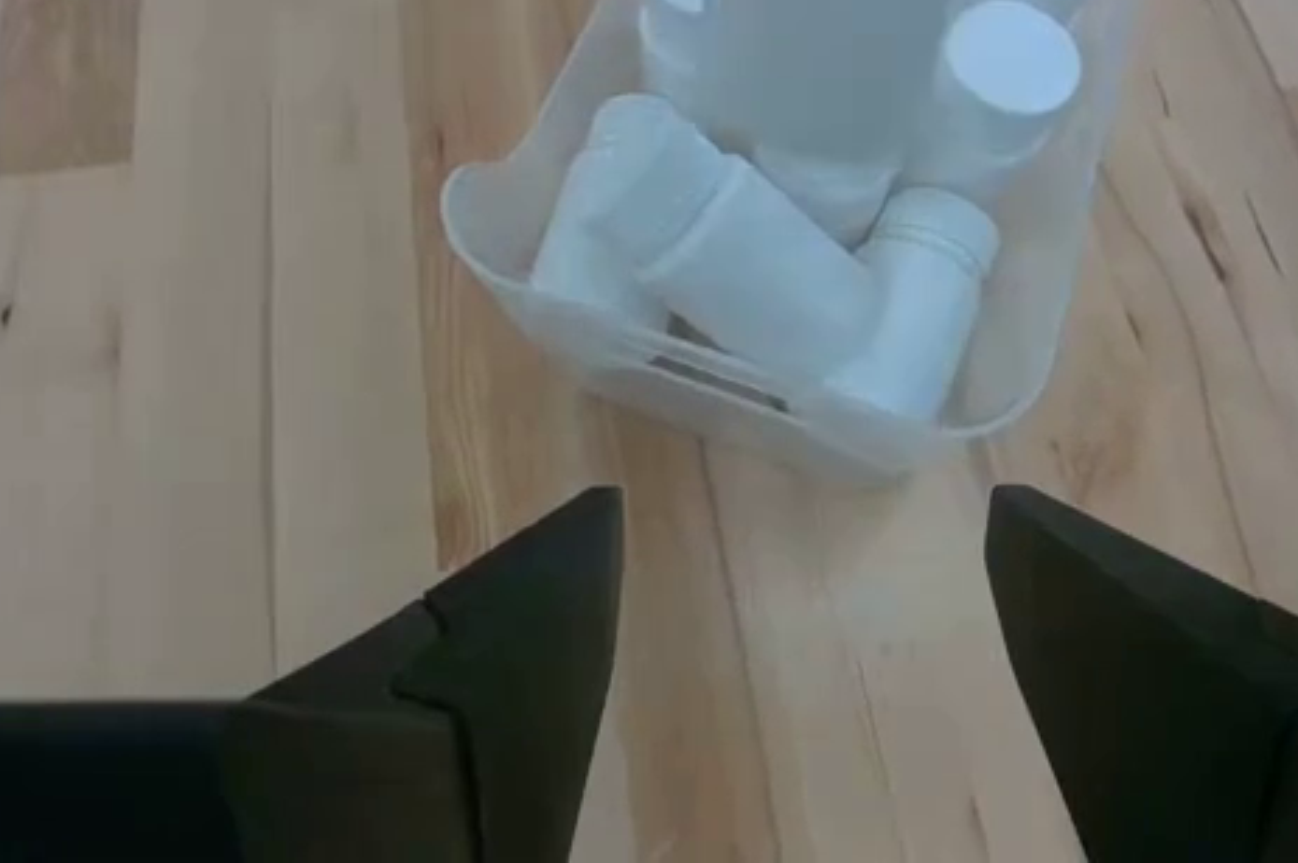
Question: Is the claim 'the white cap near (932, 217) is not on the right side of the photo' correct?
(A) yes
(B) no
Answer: (B)

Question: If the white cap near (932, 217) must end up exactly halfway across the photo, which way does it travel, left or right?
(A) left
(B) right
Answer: (A)

